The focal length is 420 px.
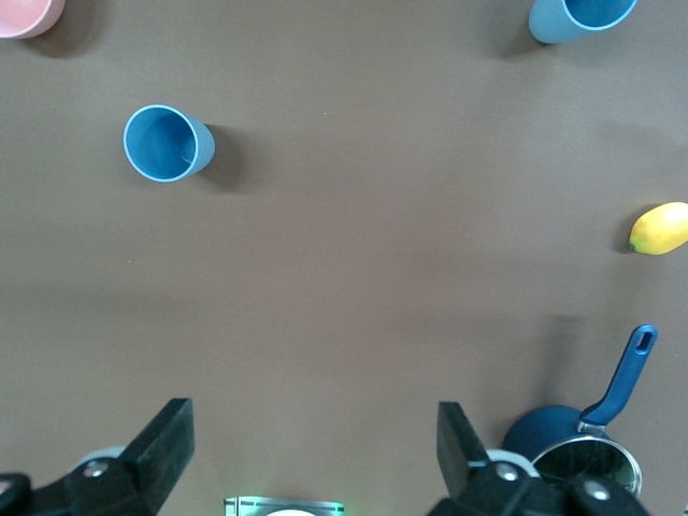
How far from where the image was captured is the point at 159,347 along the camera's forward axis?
0.610 metres

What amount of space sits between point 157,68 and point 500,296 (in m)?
0.547

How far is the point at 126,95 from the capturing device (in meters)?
0.521

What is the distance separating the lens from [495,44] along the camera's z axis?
51.1 cm

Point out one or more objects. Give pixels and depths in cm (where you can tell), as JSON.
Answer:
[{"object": "sky-blue cup", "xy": [582, 16]}, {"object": "slate-blue cup", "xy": [169, 143], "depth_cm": 51.4}, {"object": "lemon", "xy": [660, 228], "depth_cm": 52.4}, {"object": "navy pot", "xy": [575, 446], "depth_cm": 55.8}]

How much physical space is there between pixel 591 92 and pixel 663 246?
219 mm

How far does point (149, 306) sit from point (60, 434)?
27.1cm

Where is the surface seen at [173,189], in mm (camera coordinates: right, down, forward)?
(-231, -93, 552)

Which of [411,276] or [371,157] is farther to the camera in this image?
[411,276]

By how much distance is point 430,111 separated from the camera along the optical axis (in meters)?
0.530

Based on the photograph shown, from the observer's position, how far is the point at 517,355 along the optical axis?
620 millimetres

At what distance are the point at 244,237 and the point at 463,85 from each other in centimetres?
34.8

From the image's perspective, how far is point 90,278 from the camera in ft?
1.911

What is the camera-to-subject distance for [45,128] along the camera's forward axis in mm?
530

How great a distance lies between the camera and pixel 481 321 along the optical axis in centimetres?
60.6

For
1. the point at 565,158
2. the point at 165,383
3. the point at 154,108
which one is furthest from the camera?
the point at 165,383

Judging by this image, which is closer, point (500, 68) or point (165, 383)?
point (500, 68)

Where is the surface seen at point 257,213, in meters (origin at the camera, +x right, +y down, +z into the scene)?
(-0.120, -0.062, 0.562)
